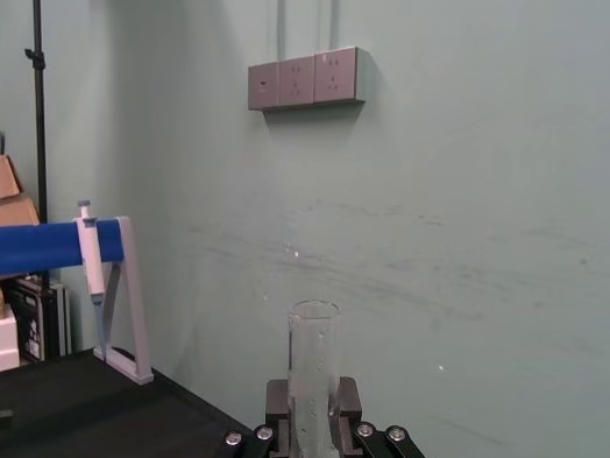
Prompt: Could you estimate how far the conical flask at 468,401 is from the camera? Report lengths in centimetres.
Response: No conical flask visible.

Prompt: What is the direct line distance between the blue pipette stand at 25,251 and the spot at 192,142? Report lengths in centimetres.
Response: 57.3

